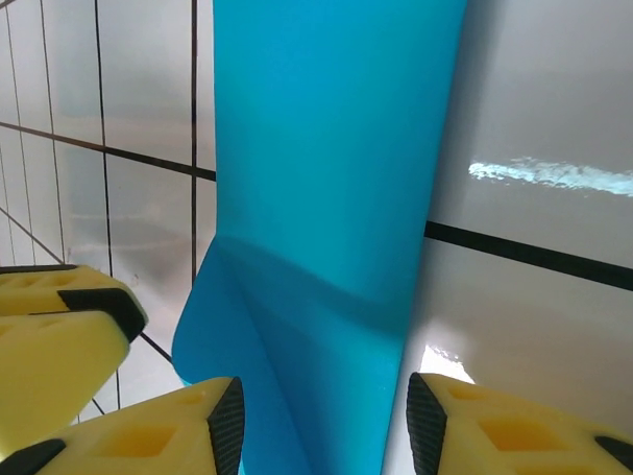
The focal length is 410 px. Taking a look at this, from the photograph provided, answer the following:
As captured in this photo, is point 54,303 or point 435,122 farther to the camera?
point 54,303

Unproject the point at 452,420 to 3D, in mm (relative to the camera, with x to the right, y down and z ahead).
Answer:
(23, 31, 68)

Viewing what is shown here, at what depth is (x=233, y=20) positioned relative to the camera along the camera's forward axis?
0.454ft

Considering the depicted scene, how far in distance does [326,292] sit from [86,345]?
0.221 feet

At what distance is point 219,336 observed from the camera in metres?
0.149

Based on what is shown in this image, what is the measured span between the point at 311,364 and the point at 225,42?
11.3cm

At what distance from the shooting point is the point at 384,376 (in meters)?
0.113

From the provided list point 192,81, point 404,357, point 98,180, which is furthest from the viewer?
point 98,180

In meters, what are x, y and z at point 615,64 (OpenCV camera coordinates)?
(0.052, -0.030, 0.072)

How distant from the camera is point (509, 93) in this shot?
0.084 m

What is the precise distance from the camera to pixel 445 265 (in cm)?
9.9

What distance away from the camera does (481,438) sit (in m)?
0.063

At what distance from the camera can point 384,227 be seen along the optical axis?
0.107 m

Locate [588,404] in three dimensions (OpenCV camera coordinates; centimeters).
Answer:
(5.5, 3.3, 8.1)

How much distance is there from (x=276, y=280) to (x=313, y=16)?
0.267 ft

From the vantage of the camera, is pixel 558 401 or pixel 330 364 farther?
pixel 330 364

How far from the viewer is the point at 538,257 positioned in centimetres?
8.4

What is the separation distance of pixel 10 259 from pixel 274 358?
0.489 metres

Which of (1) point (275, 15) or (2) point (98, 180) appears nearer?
(1) point (275, 15)

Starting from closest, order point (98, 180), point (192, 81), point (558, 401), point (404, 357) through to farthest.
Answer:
point (558, 401) → point (404, 357) → point (192, 81) → point (98, 180)

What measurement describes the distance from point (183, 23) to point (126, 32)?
0.178 ft

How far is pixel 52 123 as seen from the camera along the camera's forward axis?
0.301 m

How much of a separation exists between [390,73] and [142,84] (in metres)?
0.141
